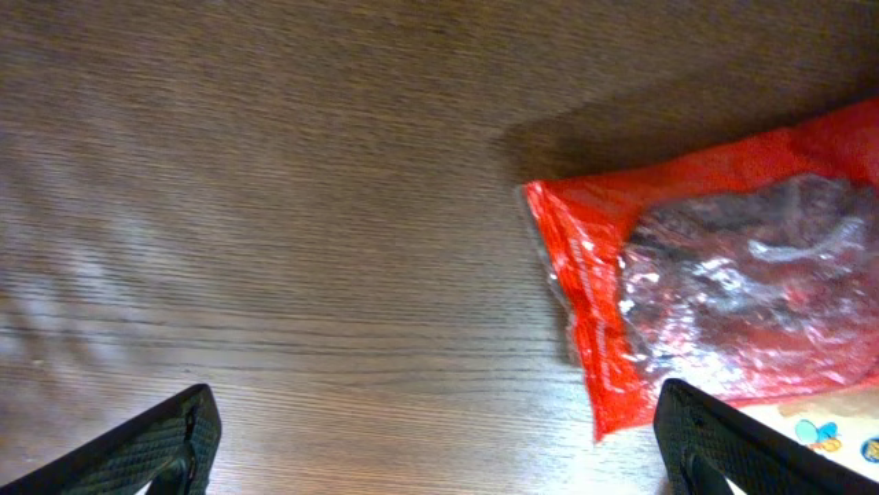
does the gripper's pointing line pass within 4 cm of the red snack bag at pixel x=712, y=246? no
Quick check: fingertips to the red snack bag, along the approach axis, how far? 5.2 cm
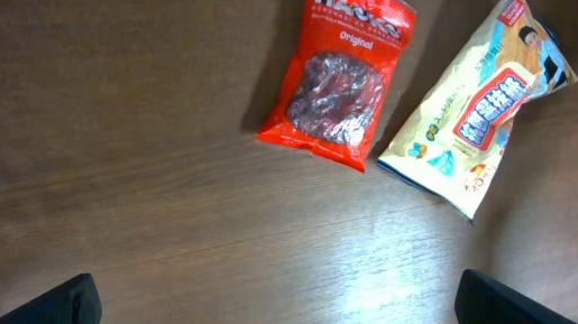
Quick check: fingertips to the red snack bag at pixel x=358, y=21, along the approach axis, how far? 26.4 cm
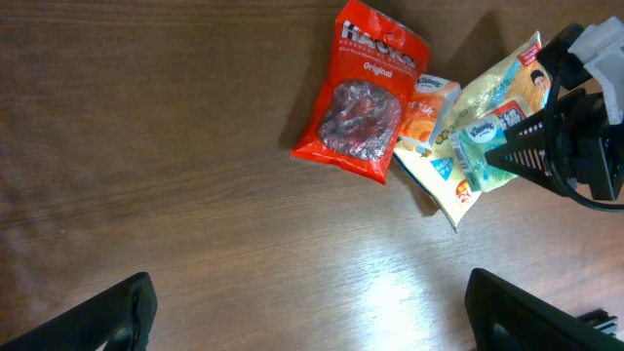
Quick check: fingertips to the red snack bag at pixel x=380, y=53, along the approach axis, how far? 26.5 cm
